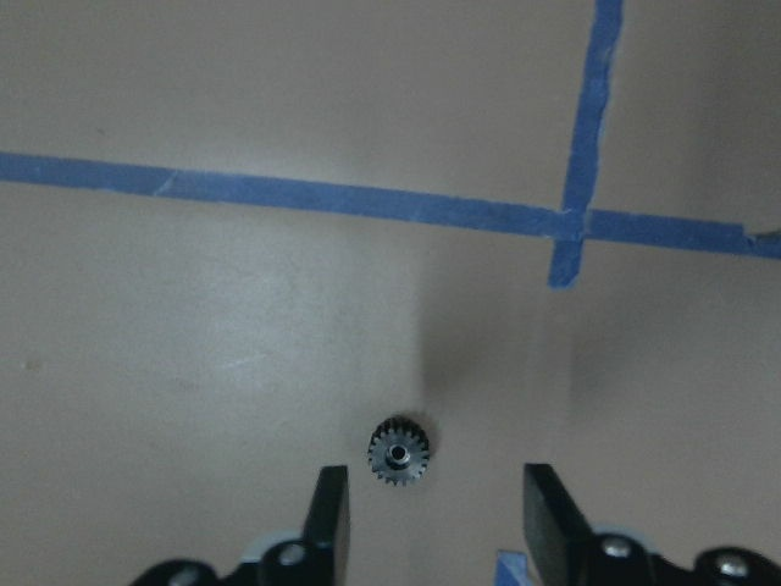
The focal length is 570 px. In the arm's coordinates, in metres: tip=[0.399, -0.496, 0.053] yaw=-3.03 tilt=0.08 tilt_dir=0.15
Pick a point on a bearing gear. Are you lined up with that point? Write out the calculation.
Bearing gear: at (399, 452)
Where the gripper would land: (436, 435)
Gap right in the picture ≈ -0.012 m
Gap up in the picture ≈ -0.004 m
Picture right, in the arm's axes = (cos(yaw), sin(yaw)) = (cos(-3.03), sin(-3.03)) = (-0.994, -0.111)
Picture up, in the arm's axes = (-sin(yaw), cos(yaw)) = (0.111, -0.994)
Move = gap right × picture right + gap up × picture up = -0.012 × (-0.994, -0.111) + (-0.004) × (0.111, -0.994) = (0.011, 0.005) m
New position = tip + move = (0.399, -0.496) + (0.011, 0.005) = (0.410, -0.491) m
Length of the move = √(0.011² + 0.005²) = 0.012 m
Lined up (within 0.02 m)? 0.012 < 0.02, so yes
